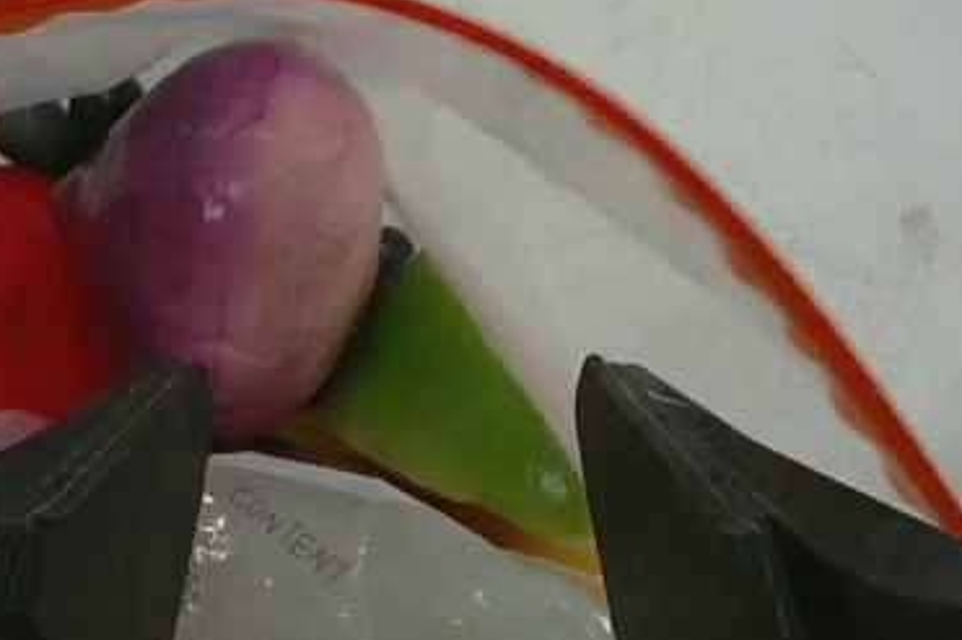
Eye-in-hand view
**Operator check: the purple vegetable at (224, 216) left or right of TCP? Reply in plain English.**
To bring the tool in line with the purple vegetable at (224, 216), nudge it left.

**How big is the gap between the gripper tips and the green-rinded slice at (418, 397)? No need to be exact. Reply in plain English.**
The gap from the gripper tips to the green-rinded slice at (418, 397) is around 0.05 metres.

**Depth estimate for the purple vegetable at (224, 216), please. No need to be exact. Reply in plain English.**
The distance from the camera to the purple vegetable at (224, 216) comes out to 0.18 metres.

